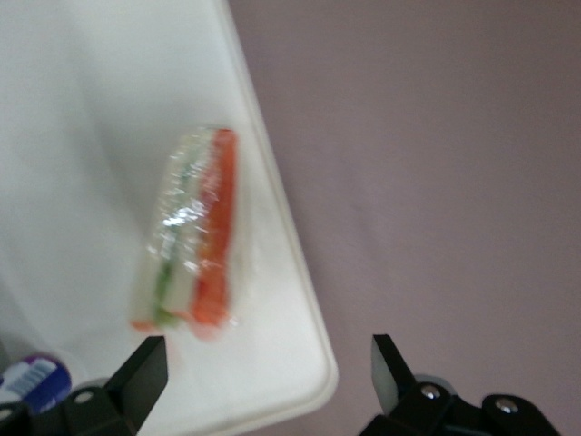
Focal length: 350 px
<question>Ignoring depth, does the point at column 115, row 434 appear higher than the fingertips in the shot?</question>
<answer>nope</answer>
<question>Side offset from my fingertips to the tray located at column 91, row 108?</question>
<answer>5.6 inches to the left</answer>
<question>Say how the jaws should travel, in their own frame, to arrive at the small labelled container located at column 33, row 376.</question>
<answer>7.3 inches to the left / 3.1 inches down / 3.7 inches forward</answer>
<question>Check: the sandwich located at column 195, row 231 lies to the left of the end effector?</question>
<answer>yep</answer>
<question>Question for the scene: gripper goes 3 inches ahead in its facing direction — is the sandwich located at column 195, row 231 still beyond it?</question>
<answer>nope</answer>
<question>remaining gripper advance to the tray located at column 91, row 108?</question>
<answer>4.7 inches</answer>
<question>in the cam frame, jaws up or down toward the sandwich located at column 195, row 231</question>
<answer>up</answer>
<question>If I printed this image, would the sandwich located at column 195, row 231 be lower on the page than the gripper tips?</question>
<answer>nope</answer>
